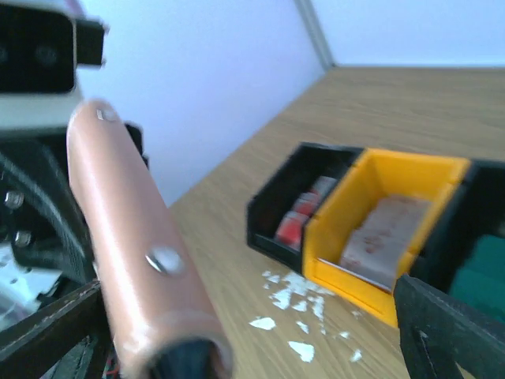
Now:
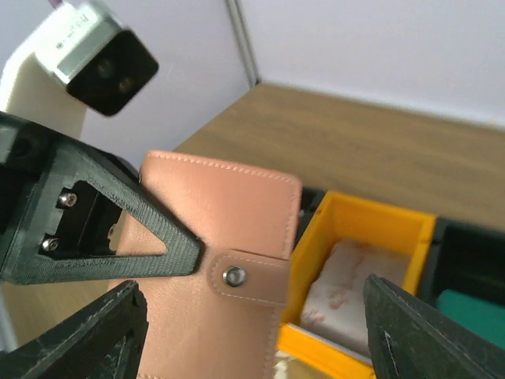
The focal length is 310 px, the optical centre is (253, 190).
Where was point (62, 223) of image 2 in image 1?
moved
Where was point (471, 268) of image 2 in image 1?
out of view
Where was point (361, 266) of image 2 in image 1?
[402, 217]
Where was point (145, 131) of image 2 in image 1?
[229, 121]
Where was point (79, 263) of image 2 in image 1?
moved
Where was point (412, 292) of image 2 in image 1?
[429, 226]
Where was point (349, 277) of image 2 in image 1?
[389, 226]
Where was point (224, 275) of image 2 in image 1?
moved
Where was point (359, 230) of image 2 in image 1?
[402, 185]
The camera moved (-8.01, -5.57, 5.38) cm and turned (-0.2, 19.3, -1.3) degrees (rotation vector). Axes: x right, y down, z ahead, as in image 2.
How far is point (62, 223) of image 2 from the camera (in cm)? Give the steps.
In image 1: it moved, so can't triangulate
Depth by eye ≈ 13.4 cm
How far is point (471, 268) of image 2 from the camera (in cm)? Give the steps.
In image 1: out of view, so can't triangulate
Depth by eye ≈ 32.6 cm
